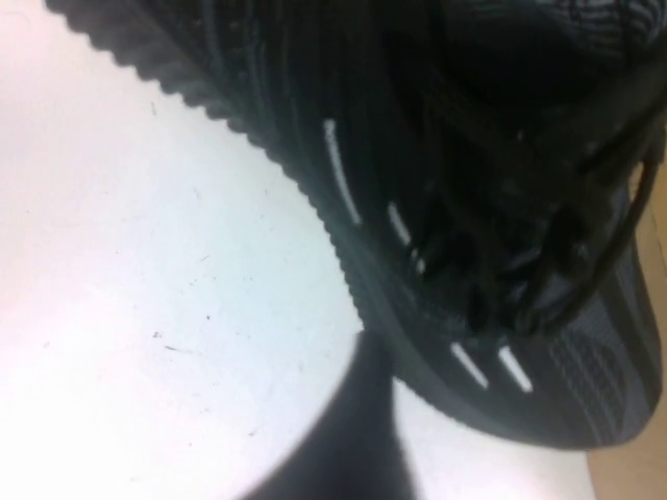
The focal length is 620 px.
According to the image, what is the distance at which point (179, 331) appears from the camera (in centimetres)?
37.1

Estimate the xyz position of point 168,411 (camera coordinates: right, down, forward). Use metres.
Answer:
(-0.090, 0.089, 0.362)

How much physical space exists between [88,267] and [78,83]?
0.388 ft

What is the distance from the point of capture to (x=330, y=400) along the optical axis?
14.43 inches

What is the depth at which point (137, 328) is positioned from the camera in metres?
0.371

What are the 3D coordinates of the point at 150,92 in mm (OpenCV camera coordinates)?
(-110, -104, 399)

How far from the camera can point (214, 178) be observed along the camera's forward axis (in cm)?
39.0

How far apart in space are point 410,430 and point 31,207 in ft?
0.860

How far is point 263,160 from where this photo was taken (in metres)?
0.393

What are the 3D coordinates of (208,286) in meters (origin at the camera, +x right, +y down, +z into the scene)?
(-0.070, 0.018, 0.377)

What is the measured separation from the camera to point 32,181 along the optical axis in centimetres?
38.6

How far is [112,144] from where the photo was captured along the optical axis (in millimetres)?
392

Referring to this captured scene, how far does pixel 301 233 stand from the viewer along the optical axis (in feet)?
1.262

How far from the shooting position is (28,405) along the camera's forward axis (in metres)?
0.361

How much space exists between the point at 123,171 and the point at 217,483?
0.195 metres

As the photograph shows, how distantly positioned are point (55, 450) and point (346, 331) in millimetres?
178

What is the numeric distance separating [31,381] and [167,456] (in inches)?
3.52

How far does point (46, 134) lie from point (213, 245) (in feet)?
0.411
